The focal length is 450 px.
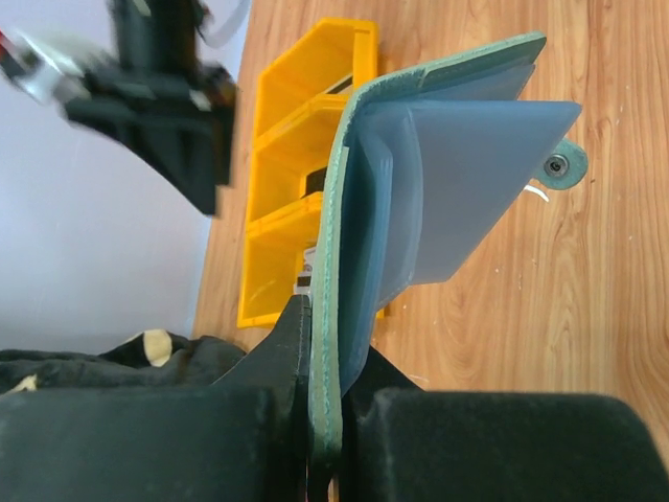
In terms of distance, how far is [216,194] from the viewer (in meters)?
0.337

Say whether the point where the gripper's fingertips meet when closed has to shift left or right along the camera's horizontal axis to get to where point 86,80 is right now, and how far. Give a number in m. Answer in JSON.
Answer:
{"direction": "left", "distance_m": 0.159}

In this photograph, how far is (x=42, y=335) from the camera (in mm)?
650

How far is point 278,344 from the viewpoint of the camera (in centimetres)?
10.5

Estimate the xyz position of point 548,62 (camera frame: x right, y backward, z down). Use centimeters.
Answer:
(18.7, -39.6, -16.5)

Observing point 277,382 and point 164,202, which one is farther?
point 164,202

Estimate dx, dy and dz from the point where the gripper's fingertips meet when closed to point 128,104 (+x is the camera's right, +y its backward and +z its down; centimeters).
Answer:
(-13.2, -14.2, -11.6)

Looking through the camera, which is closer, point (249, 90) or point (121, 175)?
point (121, 175)

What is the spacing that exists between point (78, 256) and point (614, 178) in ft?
2.307

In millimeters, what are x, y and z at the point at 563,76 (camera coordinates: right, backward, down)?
(194, -383, -147)

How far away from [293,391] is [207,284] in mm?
732

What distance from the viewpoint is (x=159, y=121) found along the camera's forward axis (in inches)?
11.76

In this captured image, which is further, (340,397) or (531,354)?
(531,354)

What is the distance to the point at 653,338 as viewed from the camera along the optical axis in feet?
0.969

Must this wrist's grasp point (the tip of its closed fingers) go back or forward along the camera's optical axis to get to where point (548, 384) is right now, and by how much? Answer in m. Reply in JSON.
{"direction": "forward", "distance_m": 0.188}

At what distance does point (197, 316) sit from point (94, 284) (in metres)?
0.171

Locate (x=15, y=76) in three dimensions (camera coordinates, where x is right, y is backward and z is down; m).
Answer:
(-0.222, -0.308, -0.121)

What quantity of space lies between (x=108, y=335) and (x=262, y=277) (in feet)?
1.073

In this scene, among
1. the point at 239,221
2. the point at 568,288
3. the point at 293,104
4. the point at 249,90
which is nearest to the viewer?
the point at 568,288

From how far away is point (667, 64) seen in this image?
326 mm

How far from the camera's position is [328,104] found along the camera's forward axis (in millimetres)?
503

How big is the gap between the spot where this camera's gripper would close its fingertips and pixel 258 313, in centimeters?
40.2

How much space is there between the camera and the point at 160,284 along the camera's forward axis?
0.767m

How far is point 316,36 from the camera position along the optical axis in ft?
1.835

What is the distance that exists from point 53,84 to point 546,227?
0.379 meters

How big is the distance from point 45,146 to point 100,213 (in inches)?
4.90

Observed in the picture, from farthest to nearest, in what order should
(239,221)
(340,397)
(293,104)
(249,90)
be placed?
(249,90) → (239,221) → (293,104) → (340,397)
